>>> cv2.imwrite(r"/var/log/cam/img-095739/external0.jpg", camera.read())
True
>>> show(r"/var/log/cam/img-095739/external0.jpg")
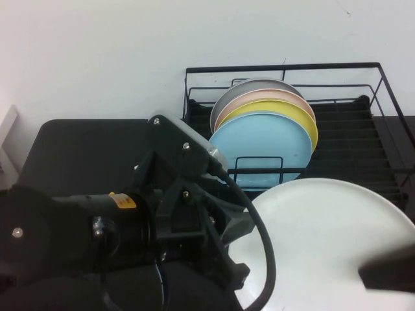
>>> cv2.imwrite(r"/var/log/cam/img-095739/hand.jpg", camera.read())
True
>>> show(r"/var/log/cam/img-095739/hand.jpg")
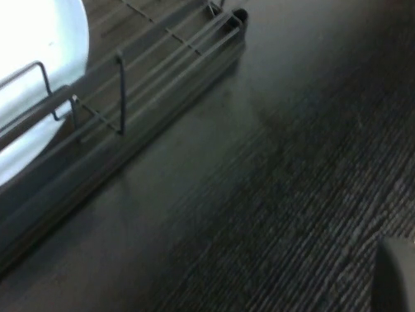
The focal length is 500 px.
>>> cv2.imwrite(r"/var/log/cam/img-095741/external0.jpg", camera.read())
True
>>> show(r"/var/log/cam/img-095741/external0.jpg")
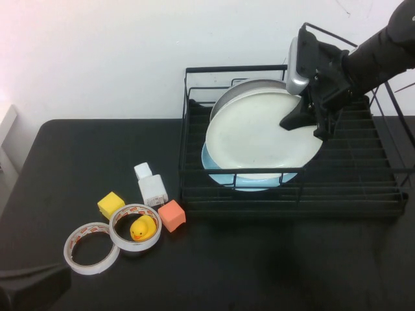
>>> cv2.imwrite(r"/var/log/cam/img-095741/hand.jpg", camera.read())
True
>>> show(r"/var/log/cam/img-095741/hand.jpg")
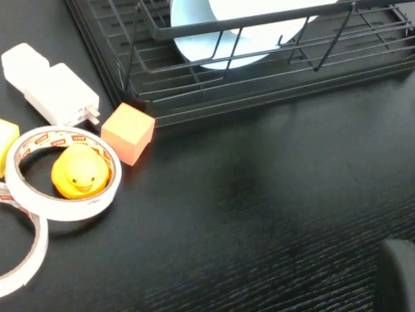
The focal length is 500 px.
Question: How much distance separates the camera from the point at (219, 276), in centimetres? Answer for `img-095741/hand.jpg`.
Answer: 43.9

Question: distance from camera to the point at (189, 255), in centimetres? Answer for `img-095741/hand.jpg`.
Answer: 44.5

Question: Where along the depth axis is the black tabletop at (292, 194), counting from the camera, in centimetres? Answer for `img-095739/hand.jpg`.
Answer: 46.5

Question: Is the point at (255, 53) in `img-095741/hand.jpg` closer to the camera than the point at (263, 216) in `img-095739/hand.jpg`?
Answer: No

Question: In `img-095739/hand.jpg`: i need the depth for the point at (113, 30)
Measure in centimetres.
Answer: 55.4

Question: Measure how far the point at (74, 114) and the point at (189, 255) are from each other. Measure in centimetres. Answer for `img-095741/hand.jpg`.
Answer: 17.8

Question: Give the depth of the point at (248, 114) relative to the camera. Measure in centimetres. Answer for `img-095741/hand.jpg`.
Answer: 56.2

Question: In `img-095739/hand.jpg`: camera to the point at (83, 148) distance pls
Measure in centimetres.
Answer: 45.5

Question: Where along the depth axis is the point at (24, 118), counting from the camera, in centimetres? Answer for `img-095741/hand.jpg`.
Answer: 50.0

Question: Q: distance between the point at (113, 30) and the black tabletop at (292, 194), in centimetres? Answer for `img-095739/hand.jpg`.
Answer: 26.8

